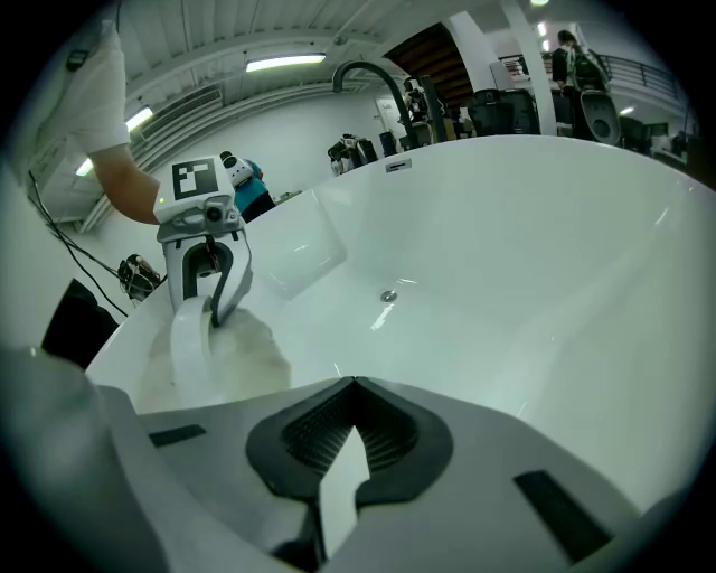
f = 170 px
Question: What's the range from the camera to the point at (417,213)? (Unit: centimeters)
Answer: 50.9 centimeters

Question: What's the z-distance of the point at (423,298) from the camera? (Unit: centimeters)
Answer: 59.0 centimeters

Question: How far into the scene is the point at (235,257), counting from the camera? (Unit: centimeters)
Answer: 16.9 centimeters

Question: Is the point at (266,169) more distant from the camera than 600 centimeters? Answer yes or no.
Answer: no

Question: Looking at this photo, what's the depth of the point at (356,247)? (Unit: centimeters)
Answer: 89.9 centimeters

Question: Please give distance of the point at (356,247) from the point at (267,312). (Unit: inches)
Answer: 24.7 inches

